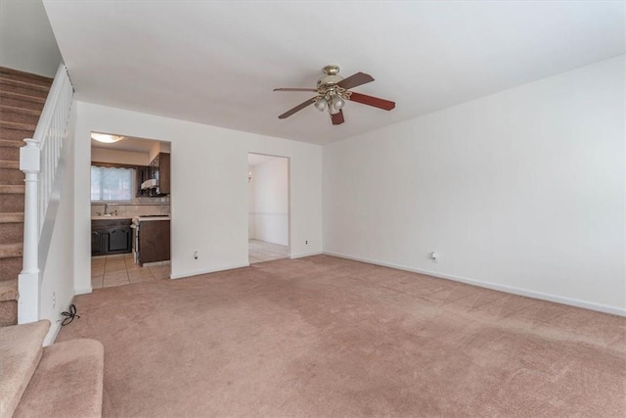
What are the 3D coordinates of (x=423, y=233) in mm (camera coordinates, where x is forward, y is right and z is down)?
(4293, 1764, 392)

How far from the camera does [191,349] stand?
204cm

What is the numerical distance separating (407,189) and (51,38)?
5227 millimetres

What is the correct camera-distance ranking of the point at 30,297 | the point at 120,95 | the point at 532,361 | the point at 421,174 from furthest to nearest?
the point at 421,174 → the point at 120,95 → the point at 532,361 → the point at 30,297

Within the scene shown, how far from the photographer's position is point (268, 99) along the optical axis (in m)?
3.47

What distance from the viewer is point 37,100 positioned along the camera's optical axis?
9.86 ft

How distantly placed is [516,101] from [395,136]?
1.74 meters

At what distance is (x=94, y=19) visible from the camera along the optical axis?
2025mm

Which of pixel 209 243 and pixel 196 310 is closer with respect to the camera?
pixel 196 310

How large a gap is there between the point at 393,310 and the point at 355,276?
54.6 inches

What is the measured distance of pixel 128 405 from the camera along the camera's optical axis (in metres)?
1.46

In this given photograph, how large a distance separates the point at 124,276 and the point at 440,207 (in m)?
5.08

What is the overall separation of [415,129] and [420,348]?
11.2 ft

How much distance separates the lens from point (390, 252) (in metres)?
4.77

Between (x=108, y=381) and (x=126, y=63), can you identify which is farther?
(x=126, y=63)

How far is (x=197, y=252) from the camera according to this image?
4395 millimetres

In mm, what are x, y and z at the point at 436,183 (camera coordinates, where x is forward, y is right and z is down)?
(4102, 1895, -390)

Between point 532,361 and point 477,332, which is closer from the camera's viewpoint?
point 532,361

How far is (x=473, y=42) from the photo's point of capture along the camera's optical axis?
2.36 m

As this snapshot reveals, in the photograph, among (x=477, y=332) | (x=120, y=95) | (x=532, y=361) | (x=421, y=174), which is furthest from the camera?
(x=421, y=174)

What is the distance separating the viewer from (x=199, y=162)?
14.6 feet

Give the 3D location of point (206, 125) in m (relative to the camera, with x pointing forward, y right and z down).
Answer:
(4.54, -1.80, -1.41)

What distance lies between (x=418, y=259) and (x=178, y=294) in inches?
140
